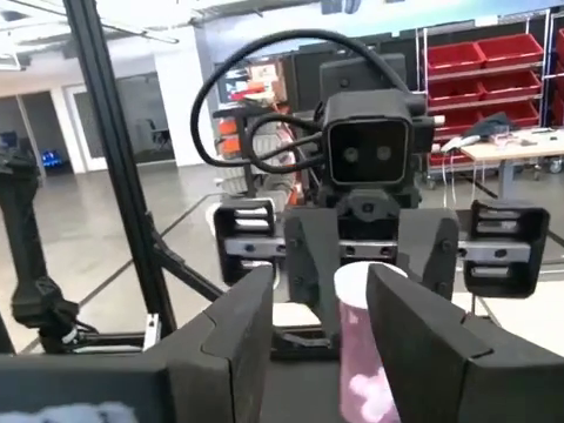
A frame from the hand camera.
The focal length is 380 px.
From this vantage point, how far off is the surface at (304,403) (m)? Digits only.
0.57
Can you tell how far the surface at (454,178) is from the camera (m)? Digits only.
4.08
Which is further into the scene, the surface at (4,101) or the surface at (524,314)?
surface at (4,101)
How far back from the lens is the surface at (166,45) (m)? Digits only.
5.11
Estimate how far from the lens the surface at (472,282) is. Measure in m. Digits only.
0.23
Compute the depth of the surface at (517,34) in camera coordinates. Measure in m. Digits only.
3.99
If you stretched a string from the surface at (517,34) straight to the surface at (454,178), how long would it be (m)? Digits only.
1.65
